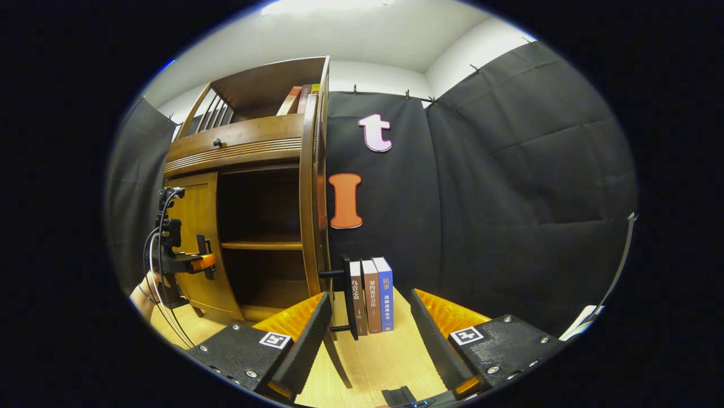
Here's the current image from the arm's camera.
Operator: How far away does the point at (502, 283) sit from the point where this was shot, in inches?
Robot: Depth: 21.9 in.
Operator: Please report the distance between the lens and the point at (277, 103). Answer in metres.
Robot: It's about 0.746 m away.
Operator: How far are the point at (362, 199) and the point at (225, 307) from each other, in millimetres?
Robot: Looks like 820 mm.
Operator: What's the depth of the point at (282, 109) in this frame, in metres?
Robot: Roughly 0.528 m from the viewpoint.
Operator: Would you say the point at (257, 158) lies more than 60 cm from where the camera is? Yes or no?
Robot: no
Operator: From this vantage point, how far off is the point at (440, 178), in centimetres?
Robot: The point at (440, 178) sits about 100.8 cm away.
